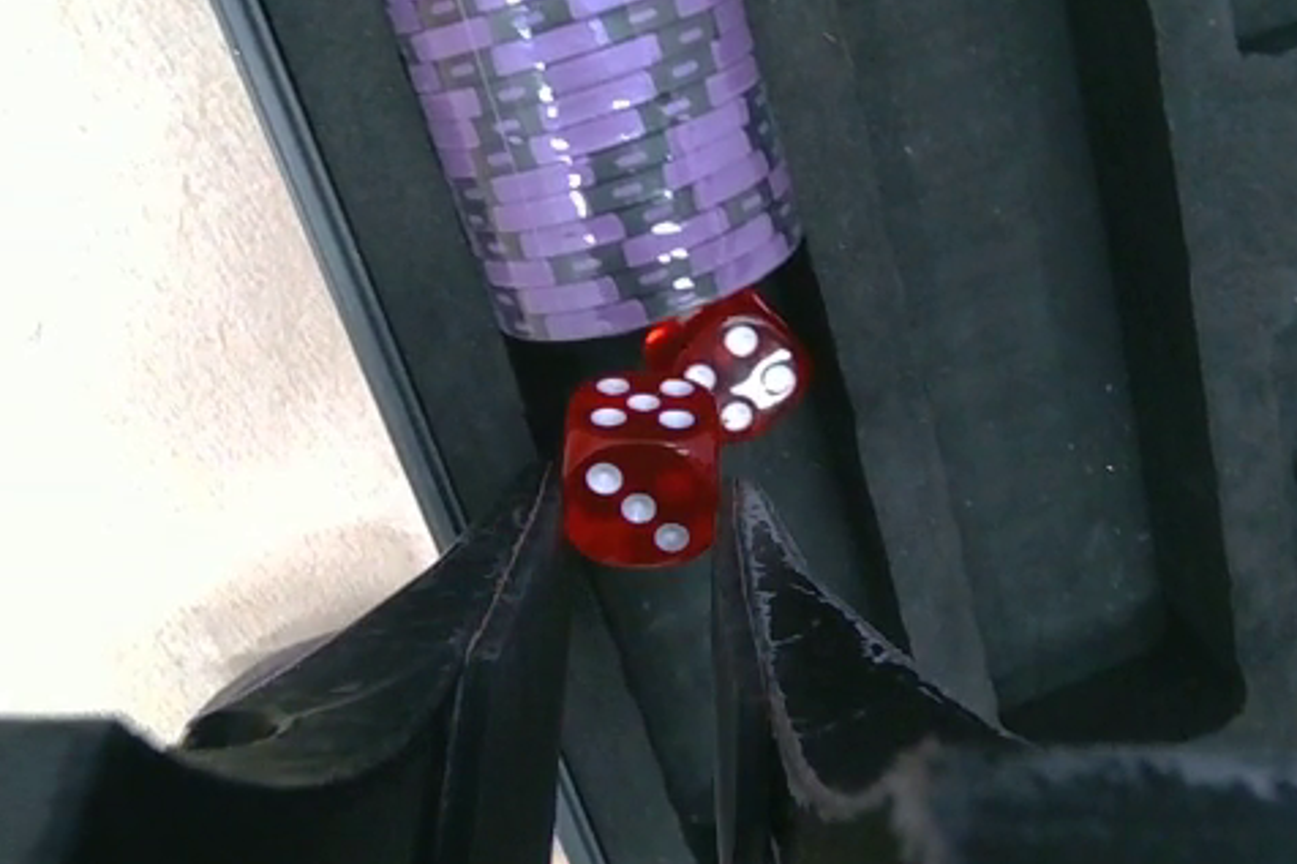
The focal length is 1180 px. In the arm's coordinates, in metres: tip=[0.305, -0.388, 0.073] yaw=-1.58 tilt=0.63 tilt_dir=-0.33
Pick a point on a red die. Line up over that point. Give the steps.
Red die: pixel (644, 429)
Spot straight below the gripper: (645, 494)
Error right in the picture ~ -0.002 m
Error up in the picture ~ 0.013 m
Picture right, in the arm's axes = (cos(yaw), sin(yaw)) = (cos(-1.58), sin(-1.58)) = (-0.009, -1.000)
Picture up, in the arm's axes = (-sin(yaw), cos(yaw)) = (1.000, -0.009)
Move = error right * picture right + error up * picture up = -0.002 * (-0.009, -1.000) + 0.013 * (1.000, -0.009) = (0.013, 0.002) m
Target = tip + move = (0.305, -0.388) + (0.013, 0.002) = (0.318, -0.386) m
Distance to move = sqrt(0.013**2 + 0.002**2) = 0.013 m
Lined up to begin with (within 0.02 m)? 0.013 < 0.02, so yes
